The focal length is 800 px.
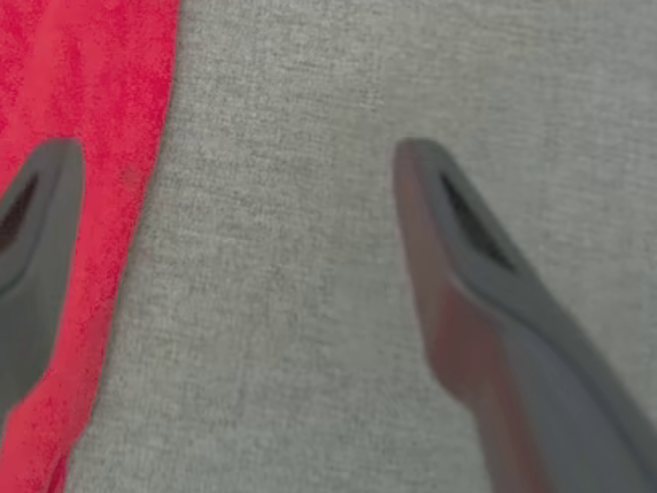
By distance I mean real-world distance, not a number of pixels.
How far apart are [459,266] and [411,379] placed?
0.123m

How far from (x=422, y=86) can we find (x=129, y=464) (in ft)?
0.399

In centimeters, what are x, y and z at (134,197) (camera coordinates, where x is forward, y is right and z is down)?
(20.0, -5.0, -1.2)

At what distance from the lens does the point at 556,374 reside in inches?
3.13

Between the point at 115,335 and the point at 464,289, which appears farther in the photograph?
the point at 115,335

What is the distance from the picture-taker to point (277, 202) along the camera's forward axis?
0.672ft

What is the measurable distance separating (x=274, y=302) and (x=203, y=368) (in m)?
0.024

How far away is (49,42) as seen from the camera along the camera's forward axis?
0.645ft

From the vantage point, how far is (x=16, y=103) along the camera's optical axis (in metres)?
0.197

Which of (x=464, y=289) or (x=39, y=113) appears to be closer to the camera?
(x=464, y=289)

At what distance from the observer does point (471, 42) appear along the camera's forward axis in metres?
0.213

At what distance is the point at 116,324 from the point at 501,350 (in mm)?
137

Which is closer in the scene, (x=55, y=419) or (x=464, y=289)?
(x=464, y=289)

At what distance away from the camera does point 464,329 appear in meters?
0.088

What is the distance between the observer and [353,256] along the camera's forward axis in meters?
0.207

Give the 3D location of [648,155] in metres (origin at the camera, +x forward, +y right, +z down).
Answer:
(0.218, 0.084, -0.025)

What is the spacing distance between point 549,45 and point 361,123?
0.183 ft

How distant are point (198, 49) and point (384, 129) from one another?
5.3 centimetres

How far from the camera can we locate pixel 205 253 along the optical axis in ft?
0.664

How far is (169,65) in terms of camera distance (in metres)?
0.201

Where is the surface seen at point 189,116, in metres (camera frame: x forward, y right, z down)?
(0.202, -0.036, -0.034)
